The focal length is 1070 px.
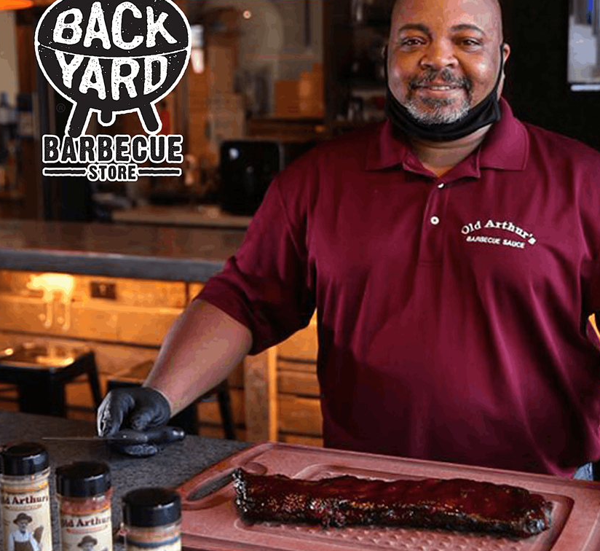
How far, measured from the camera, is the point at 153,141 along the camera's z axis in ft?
6.90

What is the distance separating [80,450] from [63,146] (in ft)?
1.96

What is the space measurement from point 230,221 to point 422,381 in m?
4.14

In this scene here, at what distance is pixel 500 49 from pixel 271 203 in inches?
22.3

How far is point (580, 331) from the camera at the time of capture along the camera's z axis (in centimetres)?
208

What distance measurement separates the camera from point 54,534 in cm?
154

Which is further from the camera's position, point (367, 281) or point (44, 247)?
point (44, 247)

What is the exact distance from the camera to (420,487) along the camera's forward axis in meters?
1.54

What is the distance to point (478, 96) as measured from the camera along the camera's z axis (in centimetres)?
211

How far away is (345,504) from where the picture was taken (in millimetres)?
1489

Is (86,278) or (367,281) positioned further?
(86,278)

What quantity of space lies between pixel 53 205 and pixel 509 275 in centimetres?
535

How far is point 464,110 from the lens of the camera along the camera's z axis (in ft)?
6.89

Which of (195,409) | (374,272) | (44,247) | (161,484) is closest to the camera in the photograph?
(161,484)

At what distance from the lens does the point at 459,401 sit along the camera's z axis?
202 cm

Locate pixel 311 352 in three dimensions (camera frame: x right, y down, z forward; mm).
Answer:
(38, 256, 3565)

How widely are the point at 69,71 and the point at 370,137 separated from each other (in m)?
0.63

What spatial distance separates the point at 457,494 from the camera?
150 centimetres

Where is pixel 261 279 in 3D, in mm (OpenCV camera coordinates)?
(-81, 9, 2260)

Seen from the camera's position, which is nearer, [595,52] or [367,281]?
[367,281]

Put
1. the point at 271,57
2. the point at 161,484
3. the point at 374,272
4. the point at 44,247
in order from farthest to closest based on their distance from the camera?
the point at 271,57
the point at 44,247
the point at 374,272
the point at 161,484

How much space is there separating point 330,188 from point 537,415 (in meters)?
0.61

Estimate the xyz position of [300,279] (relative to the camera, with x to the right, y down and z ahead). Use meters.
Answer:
(0.00, 0.01, 2.29)
